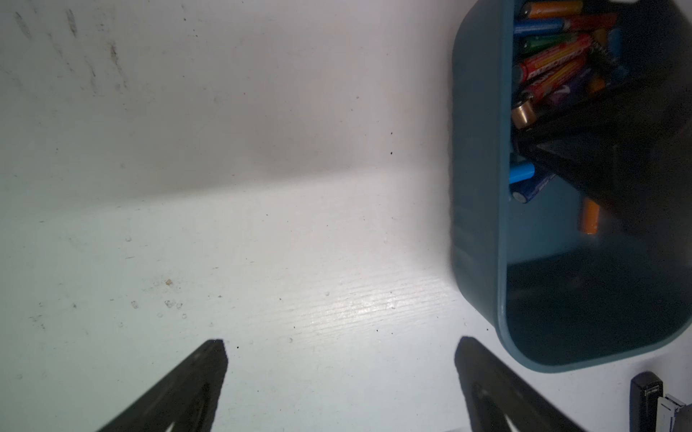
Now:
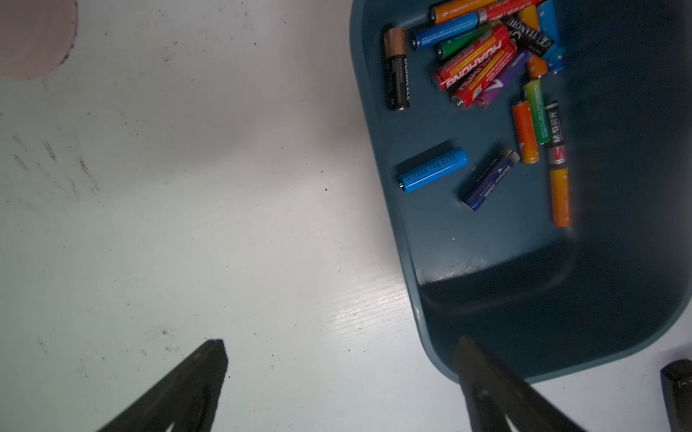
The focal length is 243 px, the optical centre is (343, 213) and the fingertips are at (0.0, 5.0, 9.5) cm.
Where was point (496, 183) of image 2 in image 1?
[550, 180]
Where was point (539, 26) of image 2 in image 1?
[607, 48]
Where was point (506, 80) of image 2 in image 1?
[572, 88]
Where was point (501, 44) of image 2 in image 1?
[580, 53]
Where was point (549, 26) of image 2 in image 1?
[615, 50]
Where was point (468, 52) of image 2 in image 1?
[554, 51]
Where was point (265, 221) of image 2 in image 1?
[320, 172]
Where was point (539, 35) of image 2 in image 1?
[609, 54]
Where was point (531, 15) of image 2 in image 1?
[601, 36]
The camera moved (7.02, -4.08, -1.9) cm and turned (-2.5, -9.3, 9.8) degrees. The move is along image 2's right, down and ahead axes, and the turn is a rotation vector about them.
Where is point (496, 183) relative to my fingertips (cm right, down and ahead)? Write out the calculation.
In image 1: (550, 180)
Lens distortion: small
With the camera's turn undone = (550, 180) rotated by (2.5, 9.3, -9.8) degrees = (621, 117)
Disparity in x = 621 - 496 = 125 px
Pixels from centre = 621 - 343 = 278 px
Depth = (focal length * move right - pixels from centre * move ahead) / disparity = (243 * 7.02 - 278 * (-1.9)) / 125 = (1705.86 - (-528.2)) / 125 = 2234.06 / 125 = 17.9 cm
Right of the camera: about 11.4 cm
Down from the camera: about -2.1 cm
Offset = (right, down, depth) - fingertips = (11.4, -2.1, 17.9) - (0.0, 5.0, 9.5) = (11.4, -7.1, 8.4) cm
Is that point where the fingertips would close? no
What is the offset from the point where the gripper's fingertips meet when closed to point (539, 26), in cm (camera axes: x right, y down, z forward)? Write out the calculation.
In image 1: (607, 48)
Lens distortion: small
With the camera's turn undone = (607, 48) rotated by (2.5, 9.3, -9.8) degrees = (681, -67)
Disparity in x = 681 - 539 = 142 px
Pixels from centre = 681 - 343 = 338 px
Depth = (focal length * move right - pixels from centre * move ahead) / disparity = (243 * 7.02 - 338 * (-1.9)) / 142 = (1705.86 - (-642.2)) / 142 = 2348.06 / 142 = 16.5 cm
Right of the camera: about 13.4 cm
Down from the camera: about -11.9 cm
Offset = (right, down, depth) - fingertips = (13.4, -11.9, 16.5) - (0.0, 5.0, 9.5) = (13.4, -16.9, 7.0) cm
Is that point where the fingertips would close? no
